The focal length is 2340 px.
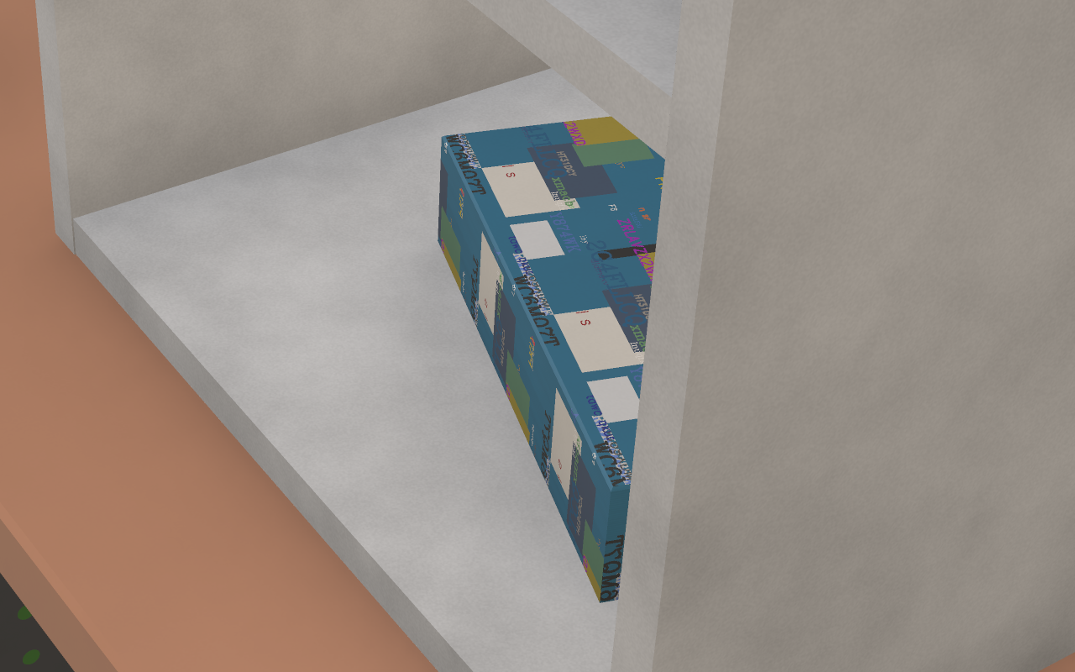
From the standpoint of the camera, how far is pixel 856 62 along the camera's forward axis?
41.4 centimetres

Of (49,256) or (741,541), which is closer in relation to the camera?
(741,541)

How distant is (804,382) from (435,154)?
296mm

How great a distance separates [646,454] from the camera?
45.7 centimetres

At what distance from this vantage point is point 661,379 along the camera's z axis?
17.47 inches

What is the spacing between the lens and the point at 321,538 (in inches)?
24.24

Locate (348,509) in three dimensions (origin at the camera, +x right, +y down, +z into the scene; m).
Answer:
(-0.049, 0.045, 0.602)

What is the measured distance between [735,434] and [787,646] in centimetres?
7.5

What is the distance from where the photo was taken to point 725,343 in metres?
0.437

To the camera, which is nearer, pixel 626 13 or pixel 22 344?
pixel 626 13

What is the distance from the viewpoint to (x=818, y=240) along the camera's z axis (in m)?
0.436

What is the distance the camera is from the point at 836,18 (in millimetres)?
404

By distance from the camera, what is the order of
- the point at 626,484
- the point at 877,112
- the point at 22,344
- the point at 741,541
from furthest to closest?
the point at 22,344, the point at 626,484, the point at 741,541, the point at 877,112

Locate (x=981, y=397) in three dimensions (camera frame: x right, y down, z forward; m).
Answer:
(0.095, 0.013, 0.500)

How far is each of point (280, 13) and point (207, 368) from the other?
120mm

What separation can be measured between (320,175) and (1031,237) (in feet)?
0.976

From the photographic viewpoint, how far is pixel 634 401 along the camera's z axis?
582 mm

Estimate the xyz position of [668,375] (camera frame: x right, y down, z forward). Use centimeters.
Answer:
(2.5, 0.7, 44.1)

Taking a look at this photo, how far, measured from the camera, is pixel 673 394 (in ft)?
1.450

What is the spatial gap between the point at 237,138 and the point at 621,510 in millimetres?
217

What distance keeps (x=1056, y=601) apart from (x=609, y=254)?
150 mm

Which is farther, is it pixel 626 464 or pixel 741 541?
pixel 626 464

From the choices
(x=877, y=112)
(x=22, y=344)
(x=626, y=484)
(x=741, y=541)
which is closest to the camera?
(x=877, y=112)
